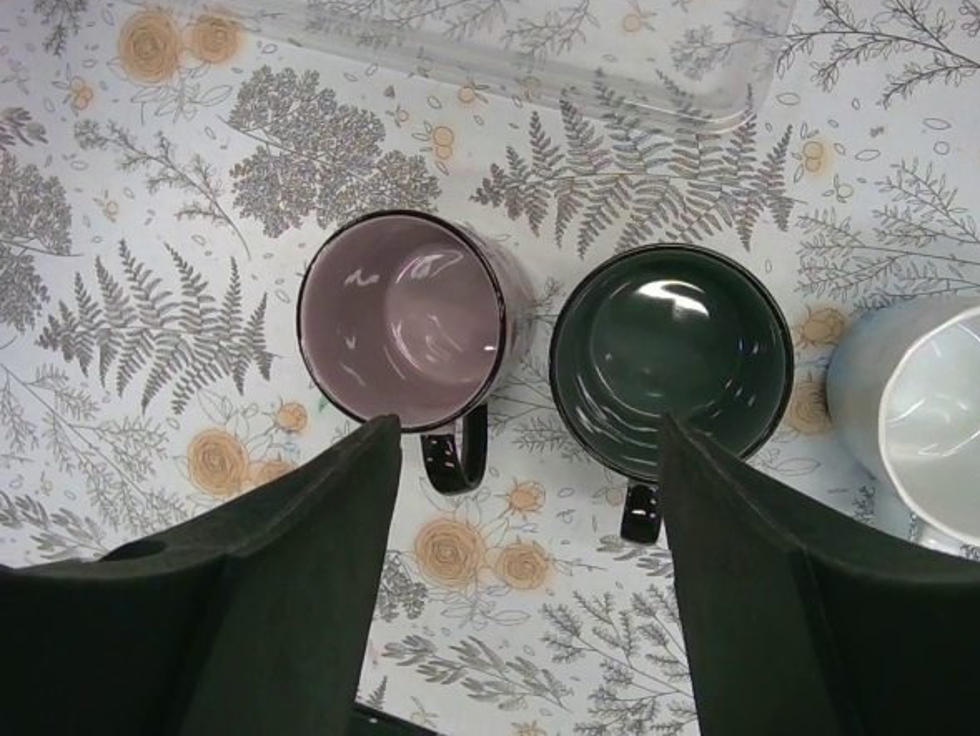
<question>How far apart are the fingertips and the purple mug near x=405, y=318?
A) 207 mm B) 308 mm</question>
<answer>A</answer>
